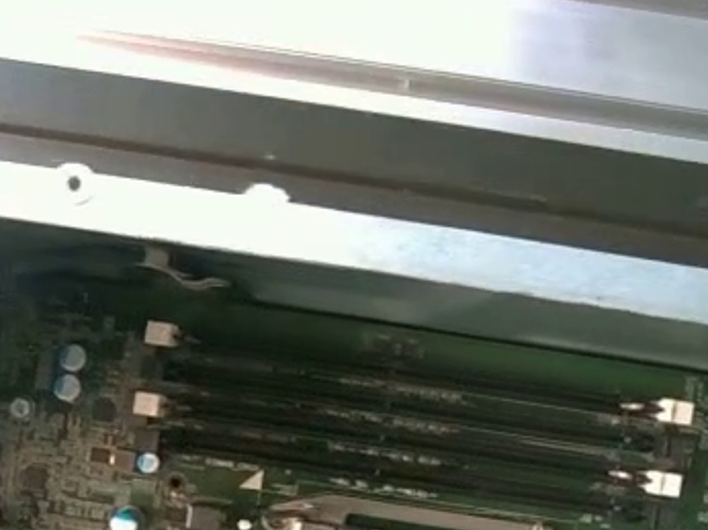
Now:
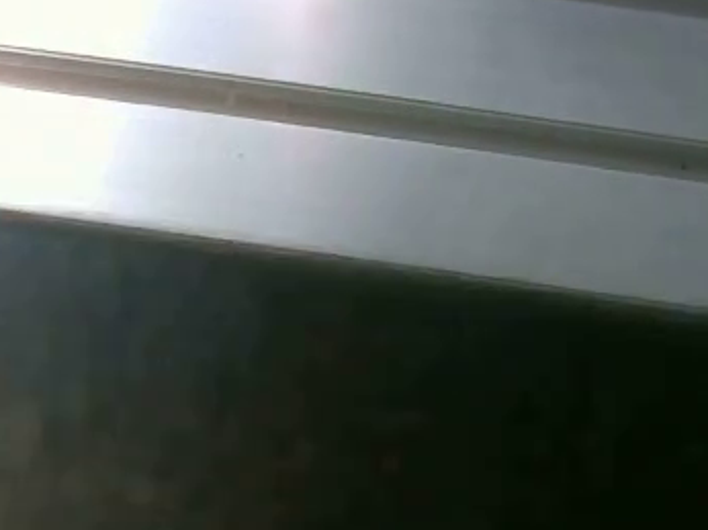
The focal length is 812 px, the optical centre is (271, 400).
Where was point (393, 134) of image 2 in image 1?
[528, 109]
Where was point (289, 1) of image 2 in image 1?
[453, 11]
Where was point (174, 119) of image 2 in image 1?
[370, 98]
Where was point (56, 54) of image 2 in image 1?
[283, 48]
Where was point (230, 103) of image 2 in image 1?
[410, 86]
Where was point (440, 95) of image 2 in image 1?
[562, 81]
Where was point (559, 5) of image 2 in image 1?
[649, 15]
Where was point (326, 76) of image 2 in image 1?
[480, 67]
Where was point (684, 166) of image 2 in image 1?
out of view
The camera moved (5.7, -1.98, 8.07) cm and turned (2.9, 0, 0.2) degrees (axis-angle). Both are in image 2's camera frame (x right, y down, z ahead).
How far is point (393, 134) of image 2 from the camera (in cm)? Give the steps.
In image 1: (528, 109)
Lens distortion: small
Corrected for the turn = (528, 109) rotated by (-2.9, 0, -0.2) degrees = (523, 154)
Parallax in x = 523 - 393 = 130 px
Pixels from centre = 523 - 271 = 252 px
Depth = (focal length · move right - pixels from centre · move ahead) / parallax = (812 · 5.7 - 252 · 8.07) / 130 = (4628.4 - 2033.64) / 130 = 2594.76 / 130 = 20.0 cm
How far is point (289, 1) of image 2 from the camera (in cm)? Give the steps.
In image 1: (453, 11)
Lens distortion: small
Corrected for the turn = (453, 11) rotated by (-2.9, 0, -0.2) degrees = (448, 60)
Parallax in x = 448 - 289 = 159 px
Pixels from centre = 448 - 271 = 177 px
Depth = (focal length · move right - pixels from centre · move ahead) / parallax = (812 · 5.7 - 177 · 8.07) / 159 = (4628.4 - 1428.39) / 159 = 3200.01 / 159 = 20.1 cm
